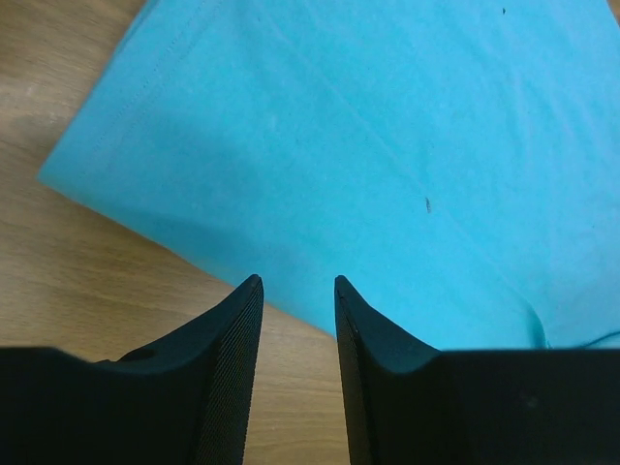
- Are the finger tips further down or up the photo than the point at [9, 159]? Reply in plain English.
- The finger tips are further down in the photo.
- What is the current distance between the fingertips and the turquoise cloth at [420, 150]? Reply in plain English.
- 138 millimetres, roughly.
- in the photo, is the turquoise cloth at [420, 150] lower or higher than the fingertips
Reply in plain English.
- The turquoise cloth at [420, 150] is higher in the photo.
